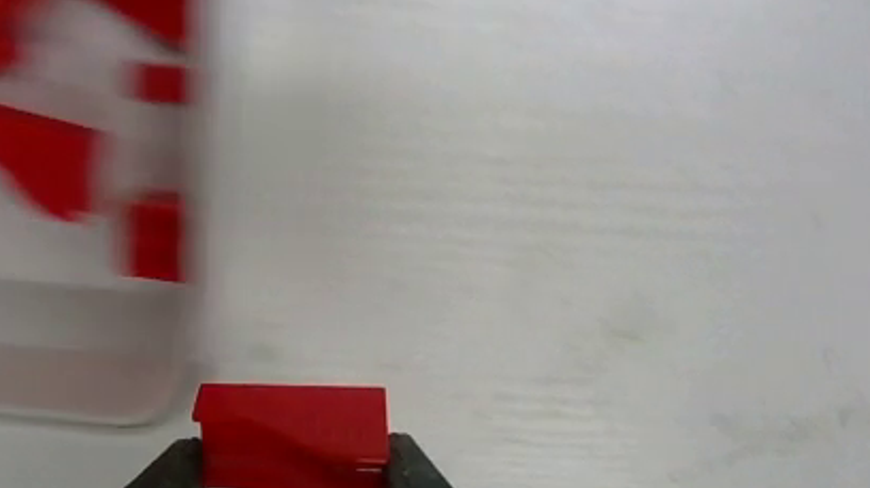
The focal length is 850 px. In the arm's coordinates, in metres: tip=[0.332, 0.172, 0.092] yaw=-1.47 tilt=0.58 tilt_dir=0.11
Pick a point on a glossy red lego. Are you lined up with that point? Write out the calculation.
Glossy red lego: pixel (305, 448)
Spot straight below the gripper: (296, 455)
Gap right in the picture ~ 0.002 m
Gap up in the picture ~ 0.005 m
Picture right, in the arm's axes = (cos(yaw), sin(yaw)) = (cos(-1.47), sin(-1.47)) = (0.101, -0.995)
Picture up, in the arm's axes = (-sin(yaw), cos(yaw)) = (0.995, 0.101)
Move = gap right * picture right + gap up * picture up = 0.002 * (0.101, -0.995) + 0.005 * (0.995, 0.101) = (0.005, -0.001) m
Target = tip + move = (0.332, 0.172) + (0.005, -0.001) = (0.337, 0.171) m
Length of the move = sqrt(0.005**2 + (-0.001)**2) = 0.005 m
Lined up (within 0.02 m)? 0.005 < 0.02, so yes
